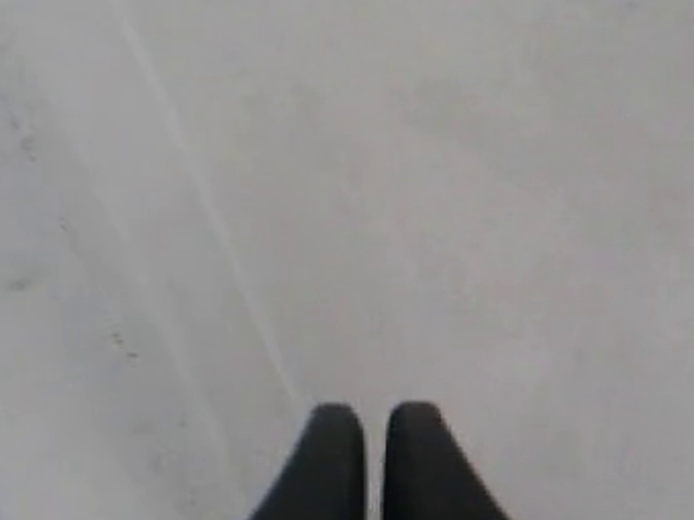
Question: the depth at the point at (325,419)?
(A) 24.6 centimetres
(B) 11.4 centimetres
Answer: B

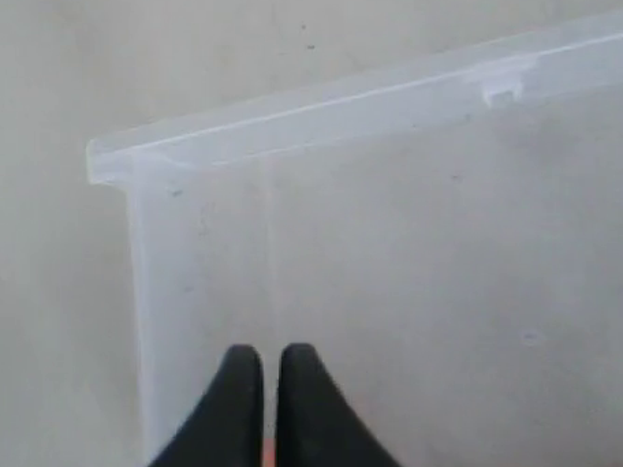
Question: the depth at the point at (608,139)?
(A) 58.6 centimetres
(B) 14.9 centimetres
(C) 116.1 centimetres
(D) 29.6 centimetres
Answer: D

